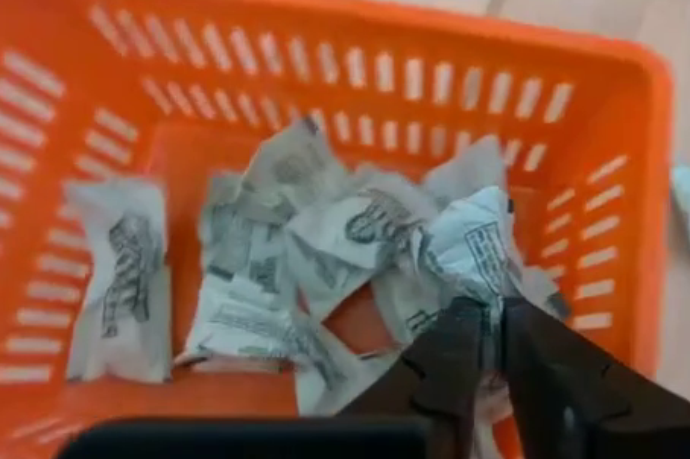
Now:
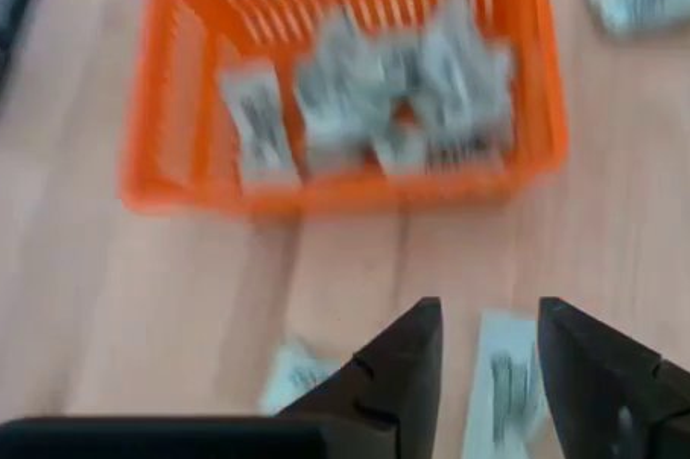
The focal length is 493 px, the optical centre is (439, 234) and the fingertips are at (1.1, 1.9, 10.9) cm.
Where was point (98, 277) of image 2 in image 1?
out of view
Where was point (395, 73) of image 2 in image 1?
[366, 249]
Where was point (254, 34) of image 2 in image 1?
[162, 101]
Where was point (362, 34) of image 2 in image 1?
[333, 153]
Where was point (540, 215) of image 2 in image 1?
out of view
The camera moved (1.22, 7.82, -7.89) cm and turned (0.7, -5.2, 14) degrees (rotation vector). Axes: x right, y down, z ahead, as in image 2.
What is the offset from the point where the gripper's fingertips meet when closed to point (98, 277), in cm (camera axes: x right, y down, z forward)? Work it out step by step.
Match in image 1: out of view, so can't triangulate
Depth by eye ≈ 22.6 cm
Right of the camera ≈ -15.9 cm
Down from the camera ≈ 2.0 cm
From the fingertips = (right, down, depth) − fingertips = (-15.9, 2.0, 22.6) − (1.1, 1.9, 10.9) = (-17.0, 0.1, 11.7) cm
Between the fingers? no
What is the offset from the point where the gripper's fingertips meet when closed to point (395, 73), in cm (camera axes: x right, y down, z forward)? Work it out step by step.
Match in image 1: (366, 249)
Lens distortion: small
With the camera's turn undone = (366, 249) rotated by (-0.7, 5.2, -14) degrees = (417, 266)
Disparity in y = 266 − 73 = 193 px
Pixels from centre = 266 − 234 = 32 px
Depth = (focal length × move down − pixels from centre × move ahead) ÷ disparity = (493 × 7.82 − 32 × (-7.89)) ÷ 193 = (3855.26 − (-252.48)) ÷ 193 = 4107.74 ÷ 193 = 21.3 cm
Right of the camera = (x − centre x) × depth ÷ focal length = (395 − 439) × 21.3 ÷ 493 = -1.9 cm
Down from the camera = (y − centre y) × depth ÷ focal length = (73 − 234) × 21.3 ÷ 493 = -7.0 cm
From the fingertips = (right, down, depth) − fingertips = (-1.9, -7.0, 21.3) − (1.1, 1.9, 10.9) = (-3.0, -8.9, 10.4) cm
Between the fingers? no
